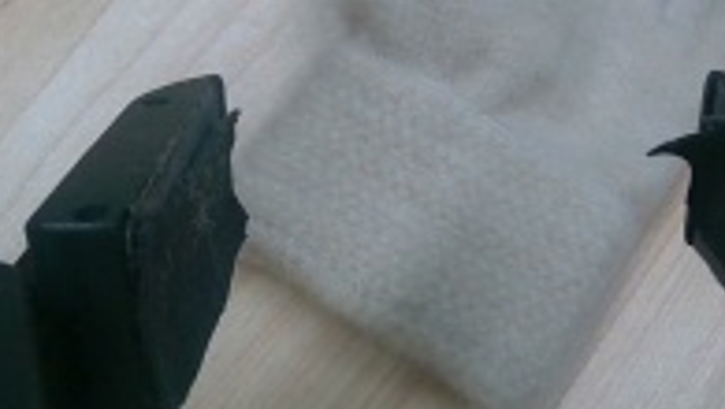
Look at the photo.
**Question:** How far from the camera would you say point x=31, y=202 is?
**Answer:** 17.3 cm

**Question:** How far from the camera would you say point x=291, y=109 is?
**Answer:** 17.0 cm

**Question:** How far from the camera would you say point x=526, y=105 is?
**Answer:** 17.2 cm

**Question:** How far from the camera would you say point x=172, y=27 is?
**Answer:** 18.8 cm

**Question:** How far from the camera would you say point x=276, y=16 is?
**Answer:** 19.1 cm

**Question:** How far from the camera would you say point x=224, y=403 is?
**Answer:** 16.2 cm

